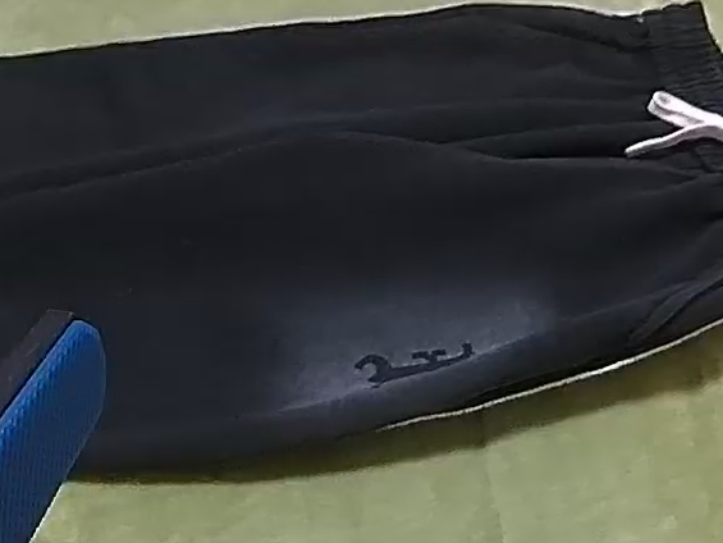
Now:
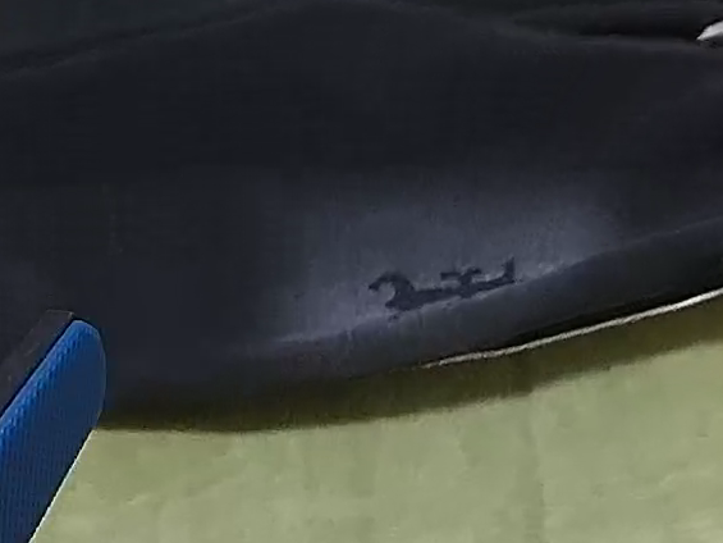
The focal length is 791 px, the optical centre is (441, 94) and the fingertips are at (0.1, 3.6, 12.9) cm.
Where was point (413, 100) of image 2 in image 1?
[385, 215]
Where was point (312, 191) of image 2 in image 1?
[303, 292]
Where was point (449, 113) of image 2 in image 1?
[415, 225]
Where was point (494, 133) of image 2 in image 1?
[452, 241]
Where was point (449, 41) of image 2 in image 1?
[414, 166]
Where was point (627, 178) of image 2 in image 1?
[561, 272]
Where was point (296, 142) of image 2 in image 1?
[289, 251]
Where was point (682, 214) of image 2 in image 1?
[605, 299]
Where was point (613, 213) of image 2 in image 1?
[550, 301]
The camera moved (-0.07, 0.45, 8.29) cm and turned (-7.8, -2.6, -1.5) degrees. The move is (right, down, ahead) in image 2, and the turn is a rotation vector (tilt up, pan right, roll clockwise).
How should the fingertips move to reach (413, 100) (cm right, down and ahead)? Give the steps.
In image 1: (385, 215)
Lens distortion: small
With the camera's turn undone = (385, 215) rotated by (7.8, 2.6, 1.5) degrees = (420, 105)
Disparity in x = 420 - 413 = 7 px, too small to triangulate
Estimated depth ≈ 38.1 cm
Right of the camera = (x - centre x) × depth / focal length = (413 - 441) × 38.1 / 791 = -1.3 cm
Down from the camera = (y - centre y) × depth / focal length = (100 - 94) × 38.1 / 791 = 0.3 cm
Offset = (right, down, depth) - fingertips = (-1.3, 0.3, 38.1) - (0.1, 3.6, 12.9) = (-1.4, -3.3, 25.2) cm
Is that point where the fingertips would close? no
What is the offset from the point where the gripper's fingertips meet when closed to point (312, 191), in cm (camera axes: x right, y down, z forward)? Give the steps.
In image 1: (303, 292)
Lens distortion: too large to triangulate
Estimated depth ≈ 36.2 cm
Right of the camera = (x - centre x) × depth / focal length = (312 - 441) × 36.2 / 791 = -5.9 cm
Down from the camera = (y - centre y) × depth / focal length = (191 - 94) × 36.2 / 791 = 4.4 cm
Offset = (right, down, depth) - fingertips = (-5.9, 4.4, 36.2) - (0.1, 3.6, 12.9) = (-6.0, 0.8, 23.3) cm
Is that point where the fingertips would close? no
